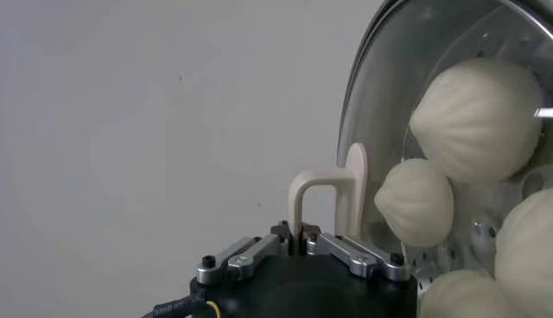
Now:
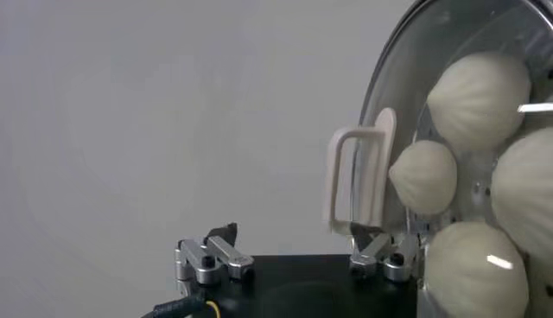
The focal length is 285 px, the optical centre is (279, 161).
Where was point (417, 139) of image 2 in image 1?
[408, 152]
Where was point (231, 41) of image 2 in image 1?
[199, 45]
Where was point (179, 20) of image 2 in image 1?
[140, 26]
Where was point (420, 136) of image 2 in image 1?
[411, 149]
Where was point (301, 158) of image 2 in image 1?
[289, 165]
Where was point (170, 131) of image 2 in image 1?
[146, 149]
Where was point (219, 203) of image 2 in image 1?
[206, 220]
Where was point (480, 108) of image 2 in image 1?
[476, 139]
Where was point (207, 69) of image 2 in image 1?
[177, 78]
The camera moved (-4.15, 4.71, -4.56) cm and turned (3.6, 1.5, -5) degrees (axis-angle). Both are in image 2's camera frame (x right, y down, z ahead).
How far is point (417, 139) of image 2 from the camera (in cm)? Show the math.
Match in image 1: (408, 152)
Lens distortion: small
Without the rotation = (408, 152) rotated by (-3.6, -1.5, 5) degrees = (399, 181)
Disparity in y = 181 - 139 = 42 px
Pixels from centre = 181 - 161 = 20 px
Depth = (focal length * move down - pixels from centre * move ahead) / disparity = (285 * 4.71 - 20 * (-4.56)) / 42 = (1342.35 - (-91.2)) / 42 = 1433.55 / 42 = 34.1 cm
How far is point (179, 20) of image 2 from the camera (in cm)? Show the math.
Match in image 1: (140, 26)
Lens distortion: small
Without the rotation = (140, 26) rotated by (-3.6, -1.5, 5) degrees = (146, 34)
Disparity in x = 146 - 179 = -33 px
Pixels from centre = 146 - 279 = -133 px
Depth = (focal length * move right - pixels from centre * move ahead) / disparity = (285 * (-4.15) - (-133) * (-4.56)) / (-33) = (-1182.75 - 606.48) / (-33) = -1789.23 / (-33) = 54.2 cm
